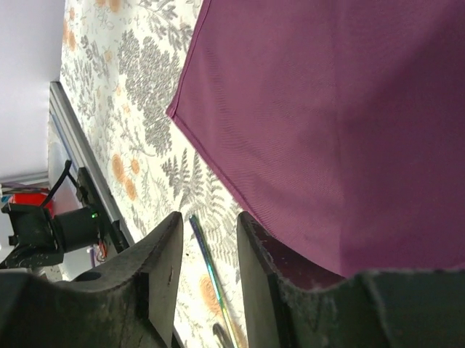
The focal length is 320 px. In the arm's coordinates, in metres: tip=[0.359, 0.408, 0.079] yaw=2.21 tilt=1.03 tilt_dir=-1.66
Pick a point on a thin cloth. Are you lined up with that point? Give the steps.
Thin cloth: at (342, 109)
Where the gripper would land if it went straight down: (302, 187)
Offset right in the image ≈ 0.022 m
Offset up in the image ≈ 0.048 m
Image right, in the arm's axes = (cos(yaw), sin(yaw)) = (cos(2.21), sin(2.21)) = (-0.597, 0.803)
Image up, in the arm's axes = (-sin(yaw), cos(yaw)) = (-0.803, -0.597)
Move = offset right × image right + offset up × image up = 0.022 × (-0.597, 0.803) + 0.048 × (-0.803, -0.597) = (-0.052, -0.011) m
Goal = tip + move = (0.359, 0.408) + (-0.052, -0.011) = (0.307, 0.397) m
Length of the move = √((-0.052)² + (-0.011)²) = 0.053 m
Lined up (within 0.02 m)? 0.053 ≥ 0.02, so no
